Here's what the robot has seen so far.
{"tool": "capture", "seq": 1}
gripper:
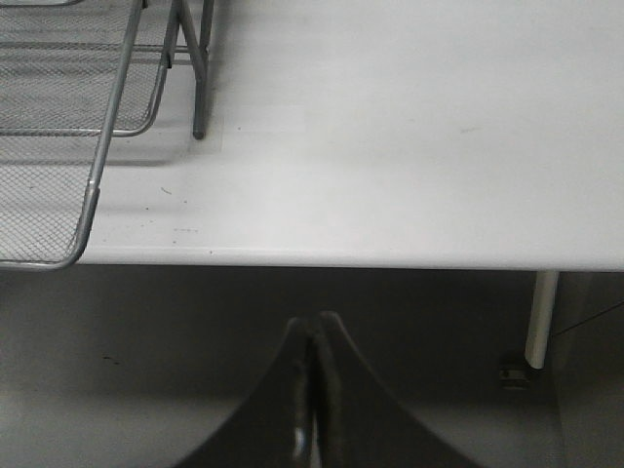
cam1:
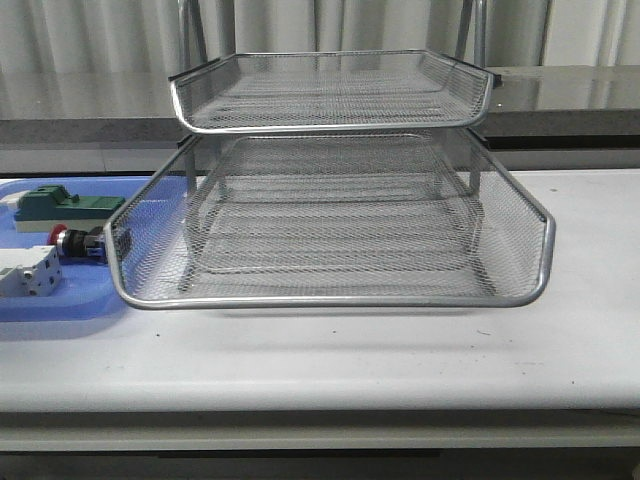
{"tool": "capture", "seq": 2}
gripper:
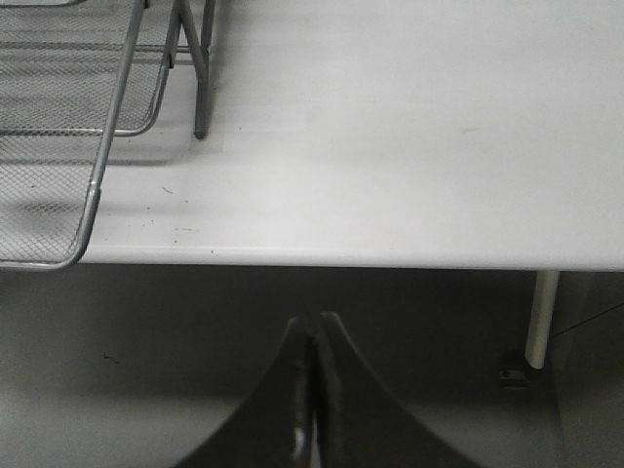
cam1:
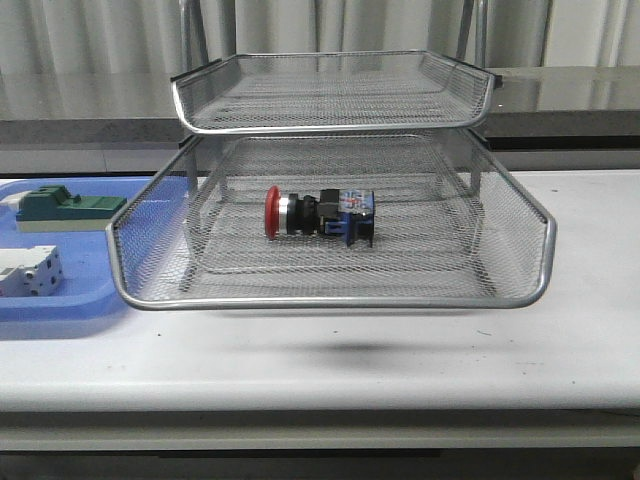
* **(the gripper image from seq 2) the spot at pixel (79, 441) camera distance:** 99.4 centimetres.
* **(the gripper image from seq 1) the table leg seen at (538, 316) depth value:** 74.7 centimetres.
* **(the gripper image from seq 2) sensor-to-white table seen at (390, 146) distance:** 43.0 centimetres.
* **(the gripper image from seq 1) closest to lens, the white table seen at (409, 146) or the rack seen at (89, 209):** The rack.
